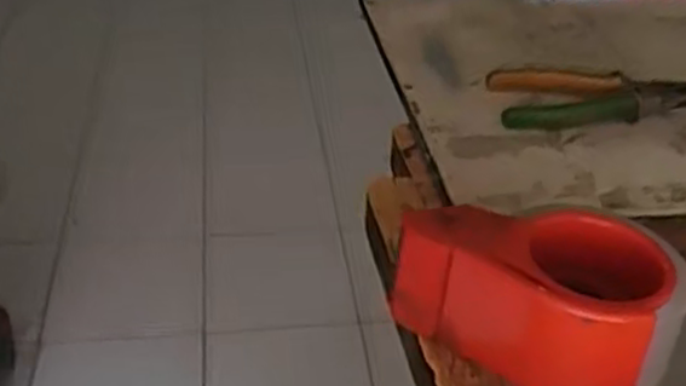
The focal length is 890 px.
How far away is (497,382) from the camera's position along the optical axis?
1.467ft

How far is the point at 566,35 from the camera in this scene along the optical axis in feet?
2.643

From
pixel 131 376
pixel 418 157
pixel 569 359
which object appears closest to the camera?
pixel 569 359

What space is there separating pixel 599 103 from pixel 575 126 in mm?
32

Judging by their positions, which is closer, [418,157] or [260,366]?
[418,157]

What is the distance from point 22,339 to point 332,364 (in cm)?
57.8

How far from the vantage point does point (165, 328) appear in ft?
5.562

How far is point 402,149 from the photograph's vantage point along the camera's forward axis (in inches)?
25.04

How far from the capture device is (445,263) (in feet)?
1.456

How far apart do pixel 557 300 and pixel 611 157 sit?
254mm

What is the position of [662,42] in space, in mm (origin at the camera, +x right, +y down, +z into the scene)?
(298, -140, 813)

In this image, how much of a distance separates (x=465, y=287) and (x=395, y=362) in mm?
1182

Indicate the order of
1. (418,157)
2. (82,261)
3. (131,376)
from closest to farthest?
(418,157)
(131,376)
(82,261)

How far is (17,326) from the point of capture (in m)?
1.720

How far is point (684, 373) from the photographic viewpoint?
464mm

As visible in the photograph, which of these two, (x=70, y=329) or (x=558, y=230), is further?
(x=70, y=329)

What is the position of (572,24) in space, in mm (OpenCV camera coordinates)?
(215, -157, 820)

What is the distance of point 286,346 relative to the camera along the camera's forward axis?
5.525 ft

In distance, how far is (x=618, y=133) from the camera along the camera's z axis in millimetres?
653

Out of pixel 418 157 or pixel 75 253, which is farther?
pixel 75 253

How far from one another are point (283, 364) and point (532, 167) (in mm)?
1118

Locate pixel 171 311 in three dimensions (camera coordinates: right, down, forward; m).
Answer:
(-0.323, 0.223, 1.712)

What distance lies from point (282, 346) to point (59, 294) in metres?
0.449
